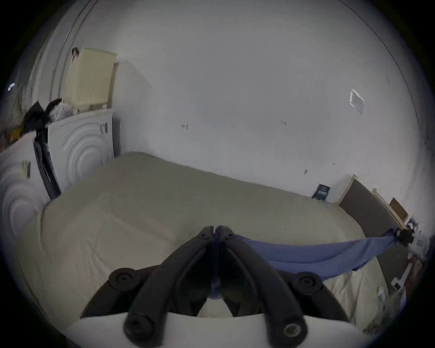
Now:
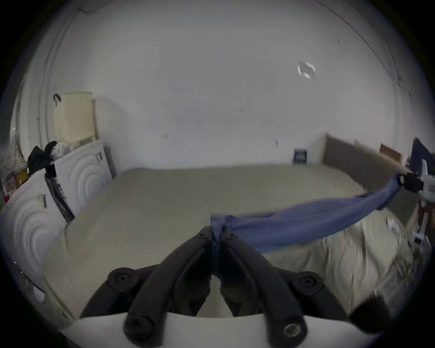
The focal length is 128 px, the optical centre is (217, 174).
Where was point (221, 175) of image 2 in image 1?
[240, 194]
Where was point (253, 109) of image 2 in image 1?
[297, 128]
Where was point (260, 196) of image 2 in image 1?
[283, 238]
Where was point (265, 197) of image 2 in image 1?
[287, 241]
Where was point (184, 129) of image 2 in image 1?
[212, 126]
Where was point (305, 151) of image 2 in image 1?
[328, 189]
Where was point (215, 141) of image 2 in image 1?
[243, 150]
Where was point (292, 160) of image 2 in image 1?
[313, 194]
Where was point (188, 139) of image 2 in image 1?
[212, 138]
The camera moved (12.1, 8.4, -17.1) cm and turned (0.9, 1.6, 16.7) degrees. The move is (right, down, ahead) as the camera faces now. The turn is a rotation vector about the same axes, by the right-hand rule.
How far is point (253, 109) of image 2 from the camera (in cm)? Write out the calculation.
In image 1: (297, 128)
Lens distortion: too large to triangulate
Estimated depth ≈ 93.8 cm
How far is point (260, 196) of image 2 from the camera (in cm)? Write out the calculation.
In image 1: (283, 238)
Lens distortion: too large to triangulate
Estimated depth ≈ 65.4 cm
